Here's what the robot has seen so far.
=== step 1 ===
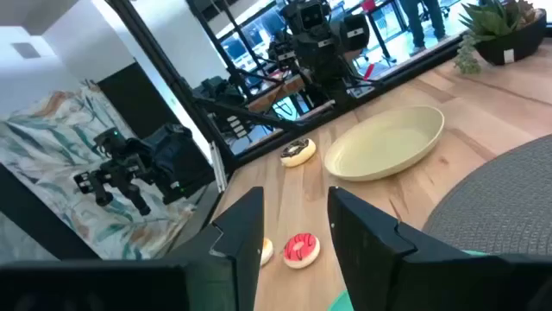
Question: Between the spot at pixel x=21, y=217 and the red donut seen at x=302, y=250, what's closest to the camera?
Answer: Looking at the spot at pixel x=21, y=217 and the red donut seen at x=302, y=250, what sits nearer the lens is the red donut seen at x=302, y=250.

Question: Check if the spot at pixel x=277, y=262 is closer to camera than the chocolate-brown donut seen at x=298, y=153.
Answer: yep

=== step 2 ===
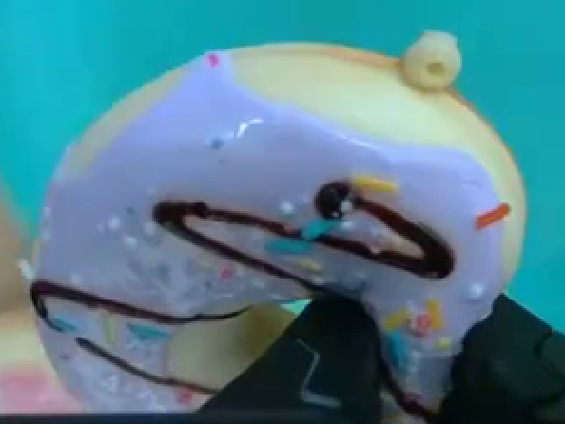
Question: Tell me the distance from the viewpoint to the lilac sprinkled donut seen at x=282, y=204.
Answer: The lilac sprinkled donut seen at x=282, y=204 has a depth from the camera of 8 cm.

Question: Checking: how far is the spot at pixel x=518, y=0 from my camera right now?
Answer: The image puts the spot at pixel x=518, y=0 at a depth of 14 cm.

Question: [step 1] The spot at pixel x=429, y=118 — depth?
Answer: The estimated depth of the spot at pixel x=429, y=118 from the camera is 44 cm.

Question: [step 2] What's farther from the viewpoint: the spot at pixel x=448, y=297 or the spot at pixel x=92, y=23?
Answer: Of the spot at pixel x=448, y=297 and the spot at pixel x=92, y=23, the one sitting further away is the spot at pixel x=92, y=23.

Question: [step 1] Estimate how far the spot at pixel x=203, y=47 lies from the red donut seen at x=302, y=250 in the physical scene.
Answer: The red donut seen at x=302, y=250 and the spot at pixel x=203, y=47 are 245 cm apart.

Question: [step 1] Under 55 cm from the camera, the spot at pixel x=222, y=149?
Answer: nope

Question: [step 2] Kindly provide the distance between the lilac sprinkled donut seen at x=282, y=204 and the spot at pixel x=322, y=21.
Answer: Measured in 3D, the distance from the lilac sprinkled donut seen at x=282, y=204 to the spot at pixel x=322, y=21 is 8 cm.

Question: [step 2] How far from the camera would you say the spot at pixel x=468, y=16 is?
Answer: The distance from the camera to the spot at pixel x=468, y=16 is 14 cm.

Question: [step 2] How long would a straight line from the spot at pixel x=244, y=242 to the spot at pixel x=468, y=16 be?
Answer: As the crow flies, the spot at pixel x=244, y=242 to the spot at pixel x=468, y=16 is 9 cm.

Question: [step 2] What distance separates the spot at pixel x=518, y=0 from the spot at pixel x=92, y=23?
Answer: Taking depth into account, the spot at pixel x=518, y=0 and the spot at pixel x=92, y=23 are 10 cm apart.

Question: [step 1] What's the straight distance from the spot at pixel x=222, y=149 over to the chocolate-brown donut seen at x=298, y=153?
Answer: Straight-line distance, the spot at pixel x=222, y=149 to the chocolate-brown donut seen at x=298, y=153: 26 cm.

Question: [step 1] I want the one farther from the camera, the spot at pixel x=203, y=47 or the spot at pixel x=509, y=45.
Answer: Between the spot at pixel x=203, y=47 and the spot at pixel x=509, y=45, the one lying at greater depth is the spot at pixel x=203, y=47.

